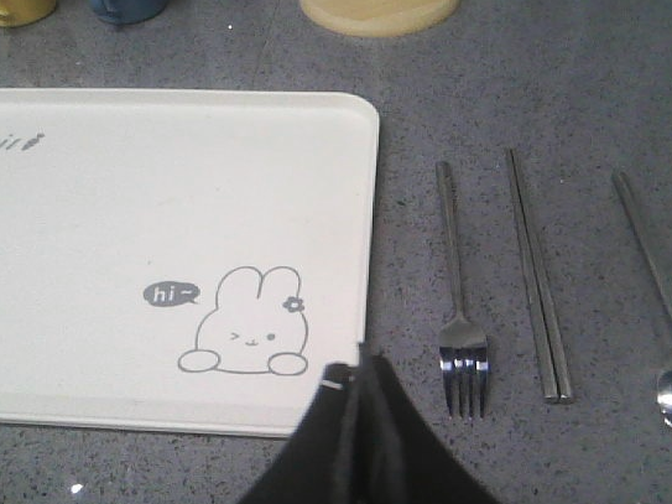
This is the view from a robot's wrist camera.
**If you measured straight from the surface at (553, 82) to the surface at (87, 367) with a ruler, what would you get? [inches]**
Straight line: 14.7 in.

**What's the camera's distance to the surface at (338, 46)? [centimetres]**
It's roughly 51.1 cm from the lens.

